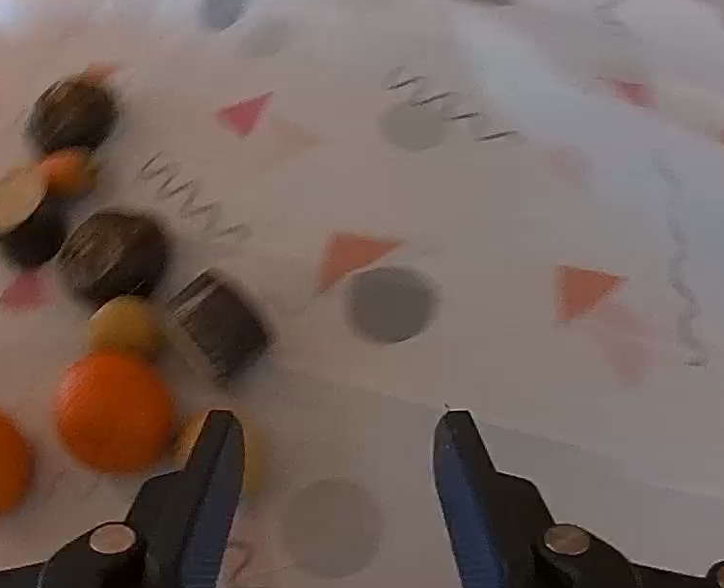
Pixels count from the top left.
Q: Does the patterned tablecloth at <639, 194> fall at a range of less than 0.4 m from the camera? (Y/N)
A: Y
Q: please estimate depth for the spot at pixel <664, 380>
(Unit: metres) Leave out the unit.
A: 0.182
Q: Depth to the spot at pixel <151, 304>, please. (Unit: metres) Leave out the unit.
A: 0.214
